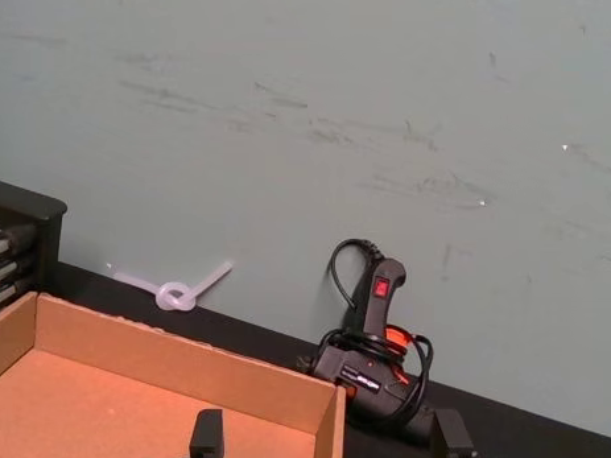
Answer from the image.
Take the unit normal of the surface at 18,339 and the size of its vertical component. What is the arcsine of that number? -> approx. 0 degrees
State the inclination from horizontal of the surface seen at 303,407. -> approx. 87 degrees
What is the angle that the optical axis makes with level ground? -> approx. 20 degrees
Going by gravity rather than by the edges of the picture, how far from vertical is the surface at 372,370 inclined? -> approx. 49 degrees
